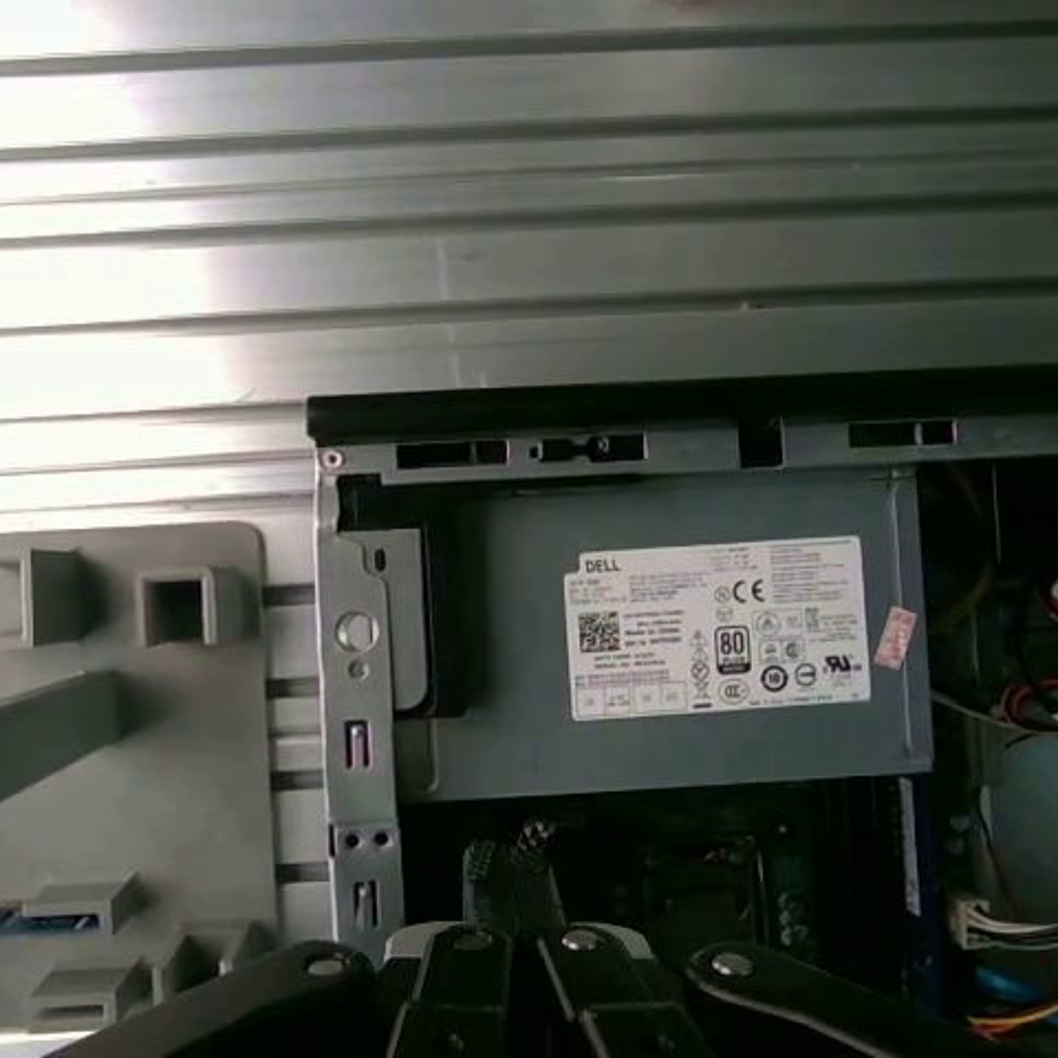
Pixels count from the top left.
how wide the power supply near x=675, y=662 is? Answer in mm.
79
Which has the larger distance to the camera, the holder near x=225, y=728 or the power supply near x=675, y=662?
holder
